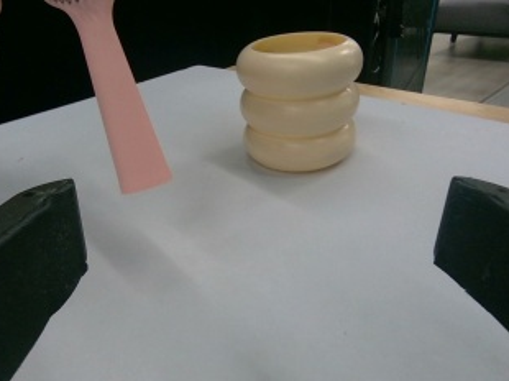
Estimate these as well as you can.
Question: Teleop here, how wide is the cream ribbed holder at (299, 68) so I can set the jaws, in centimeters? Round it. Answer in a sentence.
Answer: From the image, the width of the cream ribbed holder at (299, 68) is estimated at 10 centimeters.

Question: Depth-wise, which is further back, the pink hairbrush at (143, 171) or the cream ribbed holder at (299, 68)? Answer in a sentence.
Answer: Comparing the pink hairbrush at (143, 171) with the cream ribbed holder at (299, 68), the object at greater depth is the cream ribbed holder.

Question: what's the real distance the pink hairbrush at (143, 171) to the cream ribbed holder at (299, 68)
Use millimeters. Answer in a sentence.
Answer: Going straight from the pink hairbrush at (143, 171) to the cream ribbed holder at (299, 68) covers 139 millimeters.

